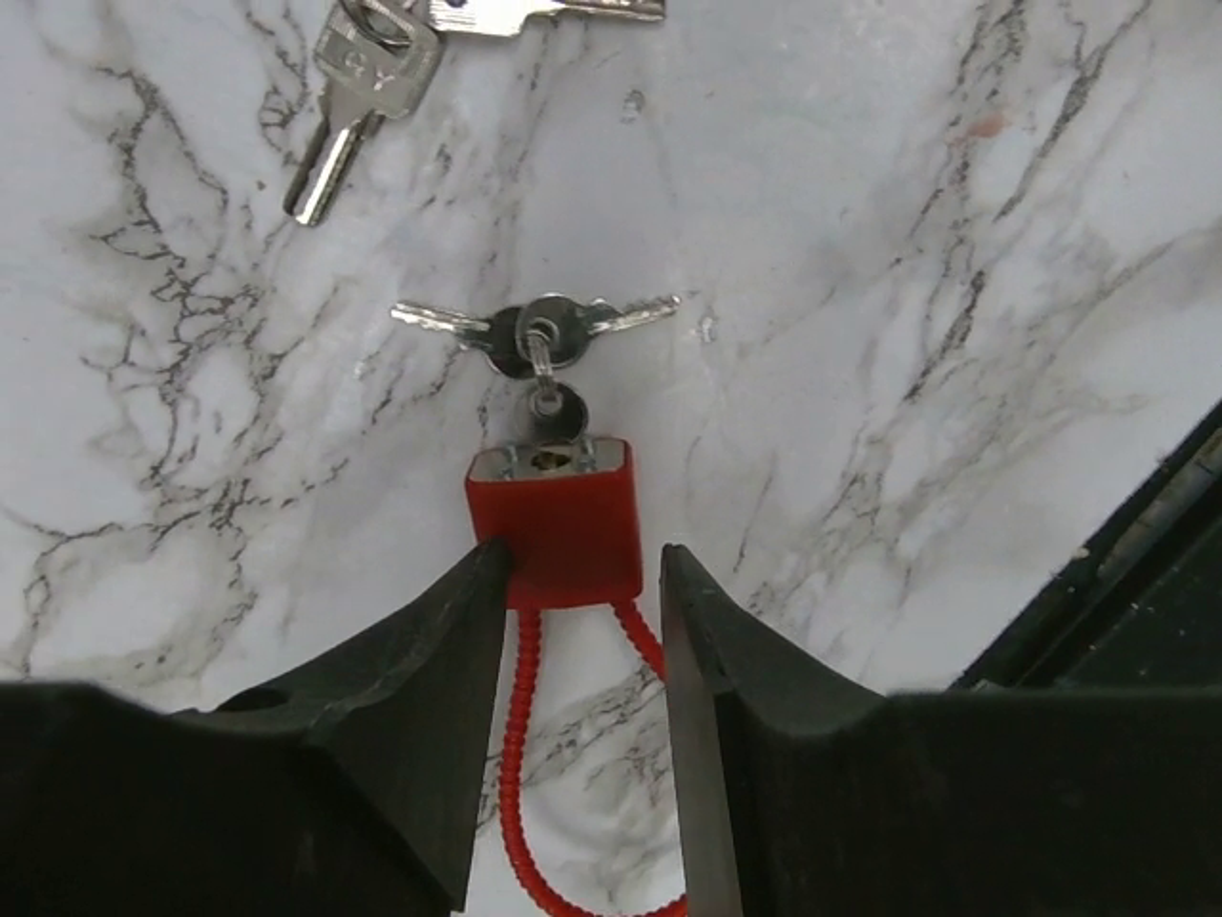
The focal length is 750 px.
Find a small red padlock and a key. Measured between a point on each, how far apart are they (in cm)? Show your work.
Small red padlock: at (558, 501), depth ~ 14.8 cm
Key: at (379, 75), depth ~ 12.9 cm
Gap across the image ~ 8.1 cm
Depth gap = 14.8 - 12.9 = 1.9 cm
Distance = sqrt(gap across the image**2 + depth gap**2) = sqrt(8.1**2 + 1.9**2) = 8.3 cm
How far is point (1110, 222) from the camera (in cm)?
15.2
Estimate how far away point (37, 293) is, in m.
0.14
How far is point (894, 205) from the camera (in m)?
0.15
